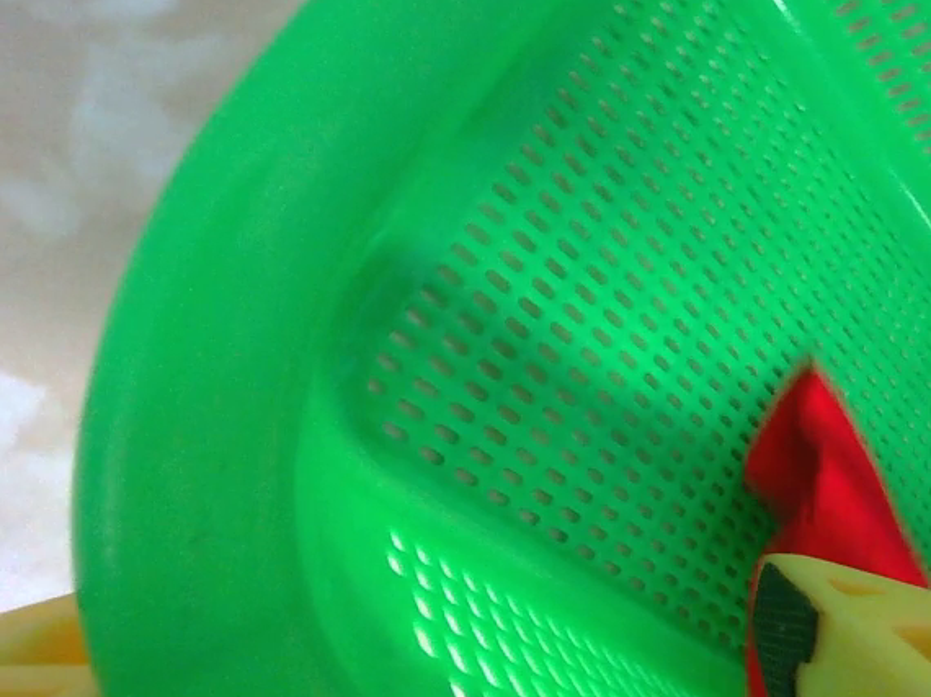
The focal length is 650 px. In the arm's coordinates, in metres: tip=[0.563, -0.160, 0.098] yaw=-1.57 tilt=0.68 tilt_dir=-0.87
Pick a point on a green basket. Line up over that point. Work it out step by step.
Green basket: at (481, 281)
Where the gripper would land: (372, 488)
Error right in the image ≈ 0.032 m
Error up in the image ≈ 0.048 m
Image right, in the arm's axes = (cos(yaw), sin(yaw)) = (cos(-1.57), sin(-1.57)) = (0.001, -1.000)
Image up, in the arm's axes = (-sin(yaw), cos(yaw)) = (1.000, 0.001)
Move = error right × image right + error up × image up = 0.032 × (0.001, -1.000) + 0.048 × (1.000, 0.001) = (0.048, -0.032) m
New position = tip + move = (0.563, -0.160) + (0.048, -0.032) = (0.611, -0.192) m
Length of the move = √(0.048² + (-0.032)²) = 0.058 m
Lined up before the move (within 0.02 m)? 0.058 ≥ 0.02, so no
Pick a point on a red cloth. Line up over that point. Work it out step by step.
Red cloth: at (810, 469)
Where the gripper would land: (372, 488)
Error right in the image ≈ 0.138 m
Error up in the image ≈ -0.009 m (as if seen from straight overhead; perspective puts the point's pixel above the landing spot)
Image right, in the arm's axes = (cos(yaw), sin(yaw)) = (cos(-1.57), sin(-1.57)) = (0.001, -1.000)
Image up, in the arm's axes = (-sin(yaw), cos(yaw)) = (1.000, 0.001)
Move = error right × image right + error up × image up = 0.138 × (0.001, -1.000) + (-0.009) × (1.000, 0.001) = (-0.009, -0.138) m
New position = tip + move = (0.563, -0.160) + (-0.009, -0.138) = (0.554, -0.298) m
Length of the move = √((-0.009)² + (-0.138)²) = 0.138 m
Lined up before the move (within 0.02 m)? 0.138 ≥ 0.02, so no
